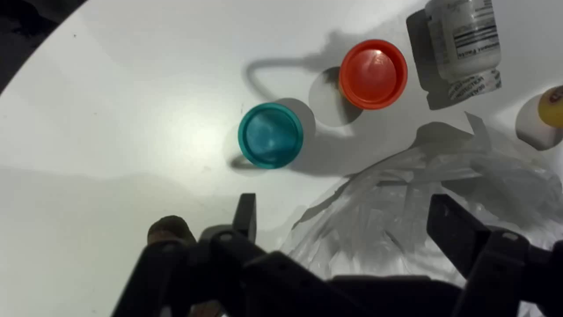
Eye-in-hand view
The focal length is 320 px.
The red-lidded tub at column 373, row 74 is approximately five centimetres in width.
The width of the teal-lidded tub at column 271, row 135 is five centimetres.
The range from the camera to the red-lidded tub at column 373, row 74 is twenty-five centimetres.
